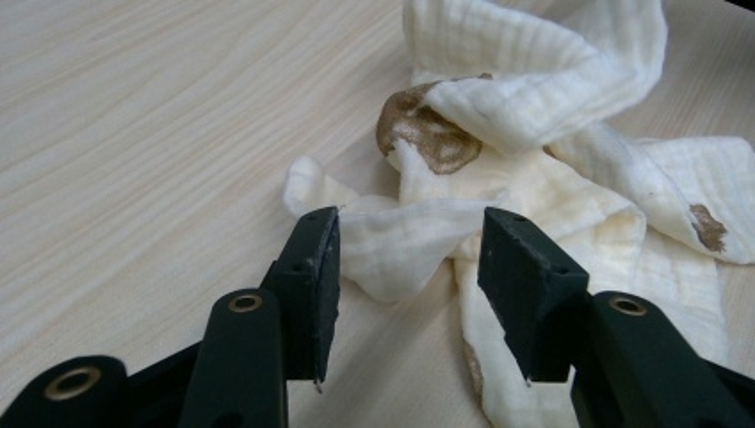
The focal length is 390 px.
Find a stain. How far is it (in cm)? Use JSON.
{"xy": [410, 122], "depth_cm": 13.9}
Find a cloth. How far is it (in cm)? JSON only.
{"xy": [640, 202], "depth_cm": 14.2}
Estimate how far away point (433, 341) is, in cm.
13.7
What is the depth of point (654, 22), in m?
0.129
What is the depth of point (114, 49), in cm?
20.9
